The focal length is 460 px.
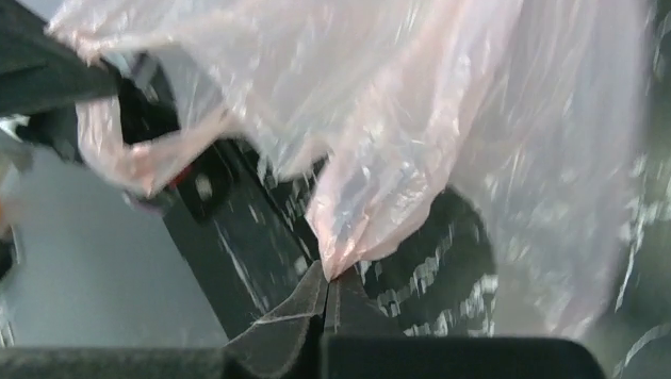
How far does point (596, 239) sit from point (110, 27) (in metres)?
0.302

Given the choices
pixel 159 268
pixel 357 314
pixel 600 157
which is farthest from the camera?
pixel 159 268

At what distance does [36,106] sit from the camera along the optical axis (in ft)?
0.836

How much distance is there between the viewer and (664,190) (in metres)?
0.256

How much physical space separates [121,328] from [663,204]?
0.549 meters

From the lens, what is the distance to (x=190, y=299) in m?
0.479

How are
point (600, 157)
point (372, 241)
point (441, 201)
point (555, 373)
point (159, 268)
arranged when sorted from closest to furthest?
point (555, 373) < point (372, 241) < point (600, 157) < point (441, 201) < point (159, 268)

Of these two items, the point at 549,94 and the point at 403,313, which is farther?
the point at 403,313

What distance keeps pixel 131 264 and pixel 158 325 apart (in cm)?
8.5

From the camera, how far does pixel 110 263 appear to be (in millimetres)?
572

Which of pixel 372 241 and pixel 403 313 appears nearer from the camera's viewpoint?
pixel 372 241

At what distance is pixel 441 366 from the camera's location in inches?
1.25

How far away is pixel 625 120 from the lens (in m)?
0.272

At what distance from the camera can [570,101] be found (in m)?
0.288

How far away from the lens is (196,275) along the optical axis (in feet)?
1.566

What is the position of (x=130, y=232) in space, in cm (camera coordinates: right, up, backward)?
(-24.2, -5.2, -55.4)

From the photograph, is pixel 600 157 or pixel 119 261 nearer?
pixel 600 157

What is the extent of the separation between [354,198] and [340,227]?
11mm

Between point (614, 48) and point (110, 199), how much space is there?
1.824 feet

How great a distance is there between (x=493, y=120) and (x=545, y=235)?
0.269ft

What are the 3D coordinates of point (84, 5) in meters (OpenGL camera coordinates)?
(-0.130, 0.095, -0.249)

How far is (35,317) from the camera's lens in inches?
26.35

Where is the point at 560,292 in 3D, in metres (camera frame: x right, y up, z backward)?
(0.142, -0.065, -0.280)
